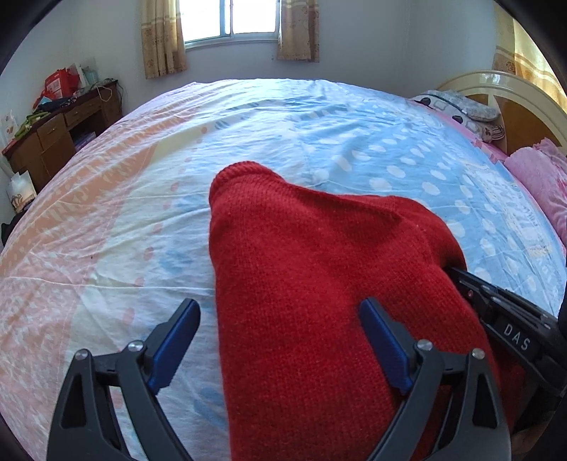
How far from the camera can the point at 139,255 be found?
0.153 meters

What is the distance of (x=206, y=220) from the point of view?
180 mm

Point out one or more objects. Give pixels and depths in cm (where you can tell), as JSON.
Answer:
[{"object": "red knitted sweater", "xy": [301, 255], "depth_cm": 11.6}, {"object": "bed sheet", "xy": [124, 231], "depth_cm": 17.1}, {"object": "pink blanket", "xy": [542, 184]}, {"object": "cluttered wooden desk", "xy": [53, 138]}, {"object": "window", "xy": [230, 21]}]

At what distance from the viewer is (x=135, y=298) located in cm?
12.8

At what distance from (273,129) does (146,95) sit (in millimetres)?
2027

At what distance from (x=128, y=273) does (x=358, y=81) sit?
217.6 centimetres

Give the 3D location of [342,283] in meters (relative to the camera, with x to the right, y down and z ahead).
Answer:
(0.035, 0.022, 0.112)

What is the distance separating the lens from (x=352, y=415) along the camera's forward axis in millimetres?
64

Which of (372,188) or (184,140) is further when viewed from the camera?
(184,140)

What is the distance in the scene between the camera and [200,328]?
4.69 inches

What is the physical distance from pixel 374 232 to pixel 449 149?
1.602ft

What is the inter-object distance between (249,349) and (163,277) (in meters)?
0.093

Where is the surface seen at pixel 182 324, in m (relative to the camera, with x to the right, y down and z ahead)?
(-0.042, 0.037, 0.086)

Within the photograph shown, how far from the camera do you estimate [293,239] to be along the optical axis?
12.1 cm

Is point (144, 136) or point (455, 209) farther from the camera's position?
point (144, 136)

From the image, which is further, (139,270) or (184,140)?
(184,140)

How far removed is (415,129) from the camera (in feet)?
1.408

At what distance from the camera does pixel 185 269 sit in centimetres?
14.7
